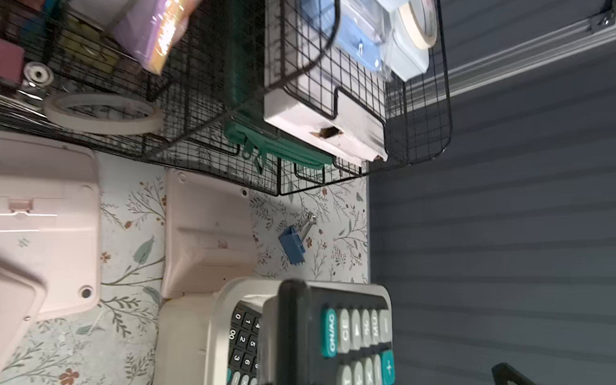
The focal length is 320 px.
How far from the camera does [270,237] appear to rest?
1.549 feet

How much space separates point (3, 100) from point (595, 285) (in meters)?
0.80

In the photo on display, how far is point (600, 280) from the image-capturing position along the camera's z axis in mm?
532

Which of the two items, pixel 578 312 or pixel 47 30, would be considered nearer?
pixel 47 30

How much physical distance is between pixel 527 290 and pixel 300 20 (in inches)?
23.28

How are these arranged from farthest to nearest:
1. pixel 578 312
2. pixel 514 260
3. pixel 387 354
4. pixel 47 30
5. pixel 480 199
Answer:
1. pixel 480 199
2. pixel 514 260
3. pixel 578 312
4. pixel 47 30
5. pixel 387 354

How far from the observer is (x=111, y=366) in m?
0.28

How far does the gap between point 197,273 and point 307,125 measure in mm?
190

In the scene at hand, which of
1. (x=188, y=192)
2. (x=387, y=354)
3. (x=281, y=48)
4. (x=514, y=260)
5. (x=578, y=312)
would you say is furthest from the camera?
(x=514, y=260)

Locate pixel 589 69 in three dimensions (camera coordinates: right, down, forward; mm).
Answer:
(486, -197, 610)

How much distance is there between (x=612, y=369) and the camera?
0.50 metres

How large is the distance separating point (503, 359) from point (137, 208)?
25.62 inches

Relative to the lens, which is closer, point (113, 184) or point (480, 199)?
point (113, 184)

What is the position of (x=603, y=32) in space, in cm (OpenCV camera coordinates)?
(48.9, -24.7, 59.1)

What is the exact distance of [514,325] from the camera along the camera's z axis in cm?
58.0

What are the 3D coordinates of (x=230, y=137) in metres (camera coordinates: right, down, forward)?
(-0.078, -0.050, 0.313)

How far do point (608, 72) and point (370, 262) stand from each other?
0.53 m

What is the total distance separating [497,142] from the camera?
669 mm

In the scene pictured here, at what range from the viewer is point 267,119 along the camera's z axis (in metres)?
0.28

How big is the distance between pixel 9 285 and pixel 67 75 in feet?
0.59

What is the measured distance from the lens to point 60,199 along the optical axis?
24.6 cm

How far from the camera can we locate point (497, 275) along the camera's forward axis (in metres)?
0.61

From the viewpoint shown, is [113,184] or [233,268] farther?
[233,268]
